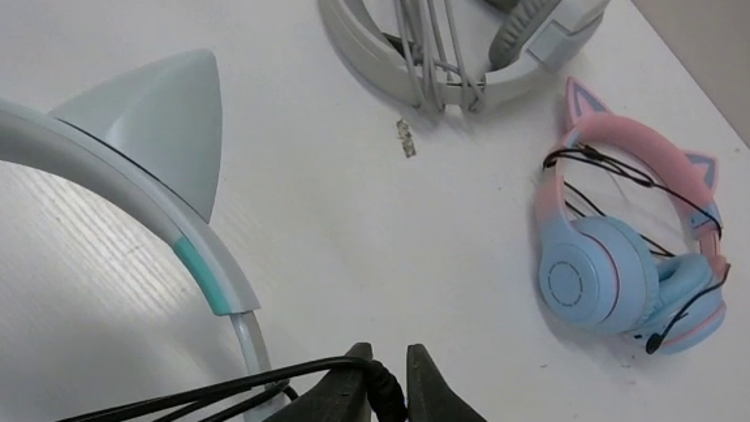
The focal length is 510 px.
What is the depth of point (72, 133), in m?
0.12
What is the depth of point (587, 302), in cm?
35.2
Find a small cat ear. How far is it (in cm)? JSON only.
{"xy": [583, 104], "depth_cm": 42.9}
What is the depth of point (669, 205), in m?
0.47
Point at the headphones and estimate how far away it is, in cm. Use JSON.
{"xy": [603, 285], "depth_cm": 34.3}
